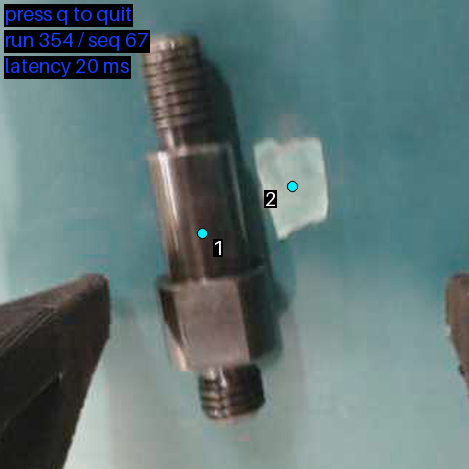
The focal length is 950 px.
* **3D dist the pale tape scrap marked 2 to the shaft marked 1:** 2 cm
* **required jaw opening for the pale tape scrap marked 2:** 1 cm
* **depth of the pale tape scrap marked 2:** 15 cm
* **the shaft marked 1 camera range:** 14 cm
